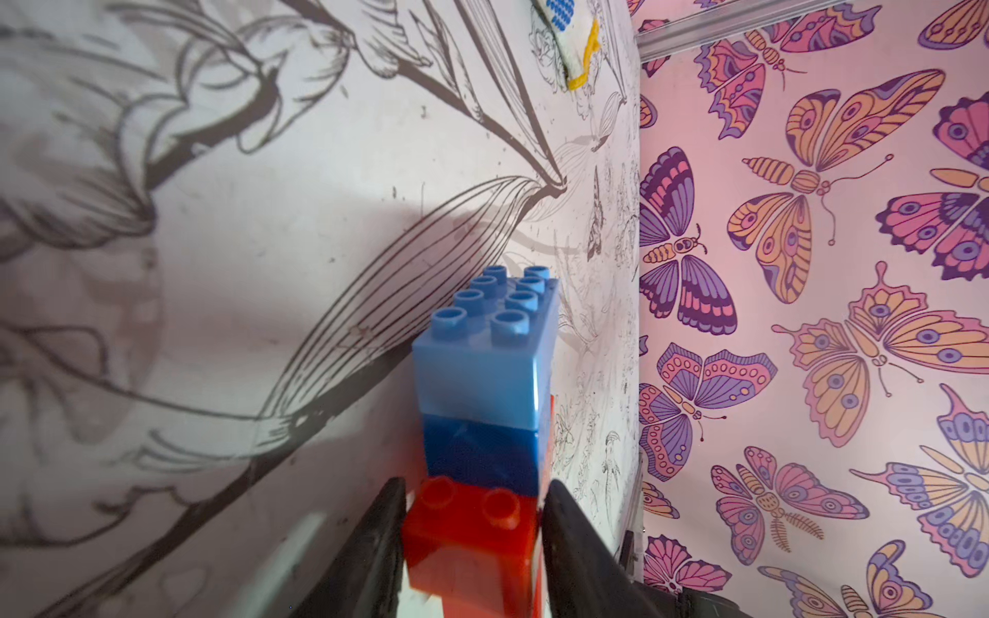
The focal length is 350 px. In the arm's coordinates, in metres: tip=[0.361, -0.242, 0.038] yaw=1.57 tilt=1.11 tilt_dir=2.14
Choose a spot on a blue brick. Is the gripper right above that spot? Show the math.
Blue brick: at (482, 355)
Where the gripper would land: (479, 498)
Gap right in the image ~ -0.013 m
Gap up in the image ~ 0.038 m
Image right, in the arm's axes = (cos(yaw), sin(yaw)) = (cos(1.57), sin(1.57)) = (0.001, 1.000)
Image up, in the arm's axes = (-sin(yaw), cos(yaw)) = (-1.000, 0.001)
Move = gap right * image right + gap up * image up = -0.013 * (0.001, 1.000) + 0.038 * (-1.000, 0.001) = (-0.038, -0.013) m
Target = tip + move = (0.361, -0.242) + (-0.038, -0.013) = (0.323, -0.255) m
Length of the move = sqrt((-0.038)**2 + (-0.013)**2) = 0.040 m
Lined up (within 0.02 m)? 0.040 >= 0.02, so no
